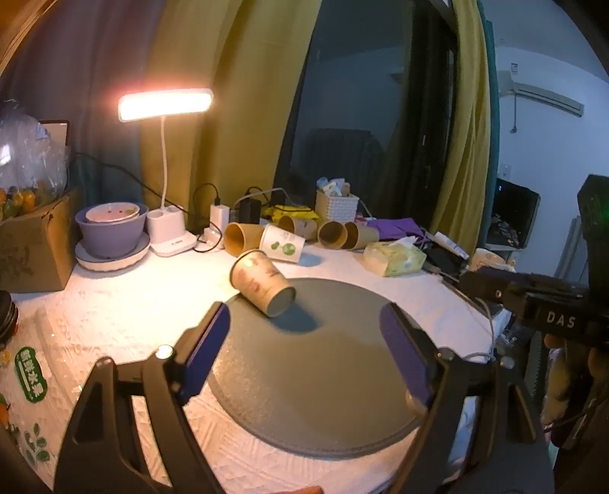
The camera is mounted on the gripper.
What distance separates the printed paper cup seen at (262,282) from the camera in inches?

11.9 in

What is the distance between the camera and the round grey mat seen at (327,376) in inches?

9.0 in

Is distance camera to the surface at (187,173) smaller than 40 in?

yes

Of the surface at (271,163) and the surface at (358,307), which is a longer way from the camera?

the surface at (271,163)

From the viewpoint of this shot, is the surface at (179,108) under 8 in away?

no

